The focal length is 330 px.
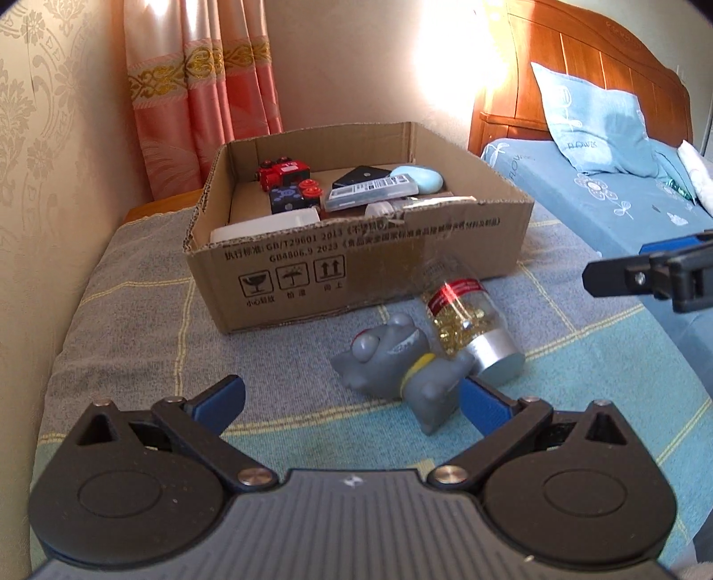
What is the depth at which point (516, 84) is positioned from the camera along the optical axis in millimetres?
820

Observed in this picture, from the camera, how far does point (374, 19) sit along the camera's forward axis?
0.768 meters

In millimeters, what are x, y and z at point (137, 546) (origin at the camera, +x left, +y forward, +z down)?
(35, 34, 40)

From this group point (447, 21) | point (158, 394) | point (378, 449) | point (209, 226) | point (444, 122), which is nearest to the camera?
point (378, 449)

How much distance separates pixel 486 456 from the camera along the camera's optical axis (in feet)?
0.214

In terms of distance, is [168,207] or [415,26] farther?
[415,26]

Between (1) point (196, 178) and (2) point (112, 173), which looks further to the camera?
(1) point (196, 178)

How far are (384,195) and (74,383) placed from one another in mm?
311

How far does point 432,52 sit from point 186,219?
1.029 metres

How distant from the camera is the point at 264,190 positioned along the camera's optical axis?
0.359m

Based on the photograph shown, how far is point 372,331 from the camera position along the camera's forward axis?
18.4 centimetres

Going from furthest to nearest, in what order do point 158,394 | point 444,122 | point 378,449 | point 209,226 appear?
point 444,122, point 209,226, point 158,394, point 378,449

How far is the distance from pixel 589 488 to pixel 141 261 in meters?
0.364

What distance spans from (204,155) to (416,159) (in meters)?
0.333

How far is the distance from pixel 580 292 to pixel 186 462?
32.3 cm

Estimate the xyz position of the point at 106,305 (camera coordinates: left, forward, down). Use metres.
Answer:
(0.225, 0.243, 0.005)

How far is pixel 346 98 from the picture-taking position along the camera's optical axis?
0.940 m

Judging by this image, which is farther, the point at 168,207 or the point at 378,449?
the point at 168,207

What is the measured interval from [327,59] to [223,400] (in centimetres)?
106.5

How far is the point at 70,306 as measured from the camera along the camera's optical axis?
0.837 ft

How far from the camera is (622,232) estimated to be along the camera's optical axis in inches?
21.80

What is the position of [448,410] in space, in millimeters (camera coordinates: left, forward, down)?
(-53, 172, 61)

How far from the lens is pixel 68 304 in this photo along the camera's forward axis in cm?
25.3
